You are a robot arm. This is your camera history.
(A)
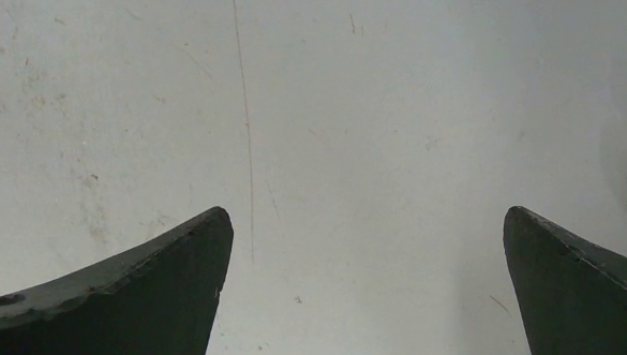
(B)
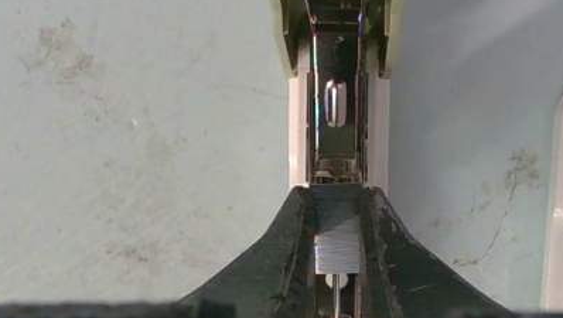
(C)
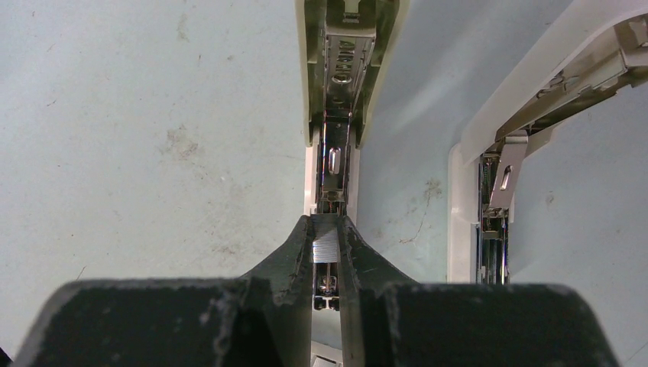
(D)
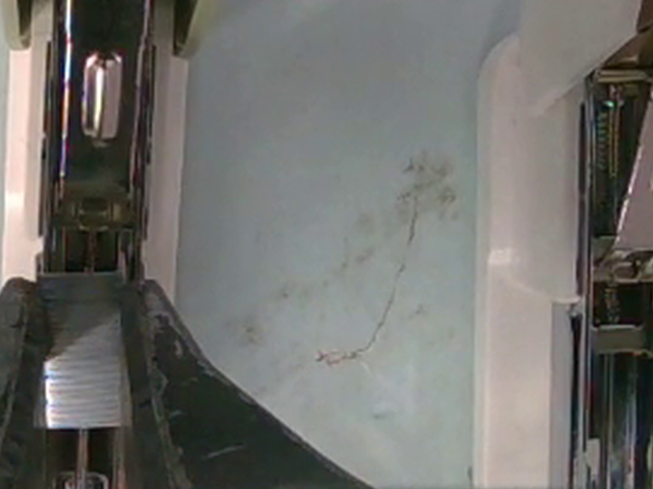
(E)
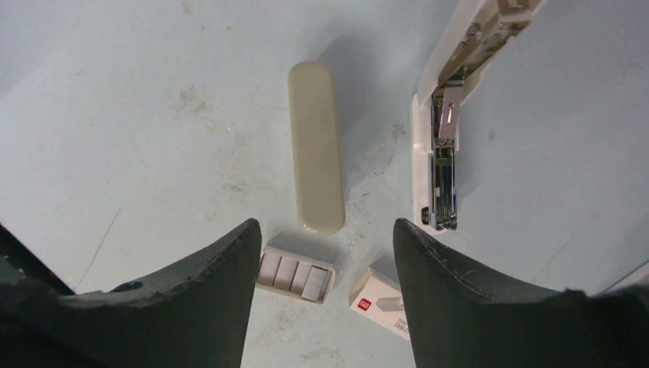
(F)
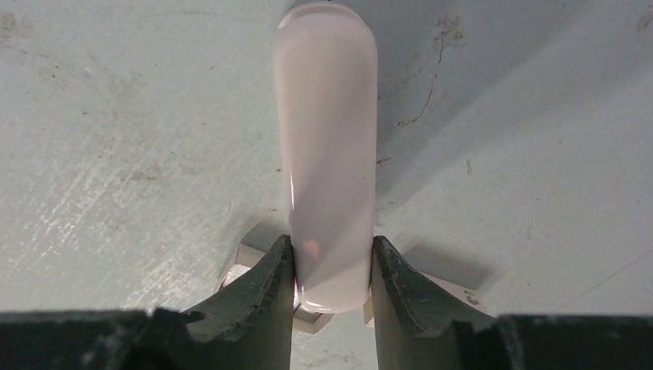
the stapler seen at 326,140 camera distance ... 4.3 inches
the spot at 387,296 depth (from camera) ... 3.4 inches
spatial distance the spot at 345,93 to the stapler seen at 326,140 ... 0.5 inches
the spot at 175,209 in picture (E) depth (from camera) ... 9.5 inches
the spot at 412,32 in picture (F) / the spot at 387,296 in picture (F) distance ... 3.6 inches
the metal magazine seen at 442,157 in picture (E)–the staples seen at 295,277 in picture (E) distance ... 5.4 inches
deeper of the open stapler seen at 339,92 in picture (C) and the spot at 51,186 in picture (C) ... the spot at 51,186 in picture (C)
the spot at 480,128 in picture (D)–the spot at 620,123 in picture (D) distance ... 1.3 inches
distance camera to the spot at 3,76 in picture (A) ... 12.7 inches
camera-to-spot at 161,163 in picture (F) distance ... 6.0 inches
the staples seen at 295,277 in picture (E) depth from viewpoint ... 9.8 inches
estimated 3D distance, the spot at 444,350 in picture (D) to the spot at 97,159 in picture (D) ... 3.3 inches
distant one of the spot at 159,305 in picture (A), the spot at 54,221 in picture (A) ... the spot at 54,221 in picture (A)
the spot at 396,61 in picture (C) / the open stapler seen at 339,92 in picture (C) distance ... 3.3 inches
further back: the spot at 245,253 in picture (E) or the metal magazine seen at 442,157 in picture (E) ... the metal magazine seen at 442,157 in picture (E)
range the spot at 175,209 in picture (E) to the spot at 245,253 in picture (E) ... 5.8 inches
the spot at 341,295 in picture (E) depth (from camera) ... 10.2 inches
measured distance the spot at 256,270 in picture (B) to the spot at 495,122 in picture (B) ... 4.6 inches
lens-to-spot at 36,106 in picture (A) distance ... 12.6 inches
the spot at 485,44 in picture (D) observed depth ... 7.6 inches
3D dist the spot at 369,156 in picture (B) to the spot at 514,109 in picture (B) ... 2.4 inches
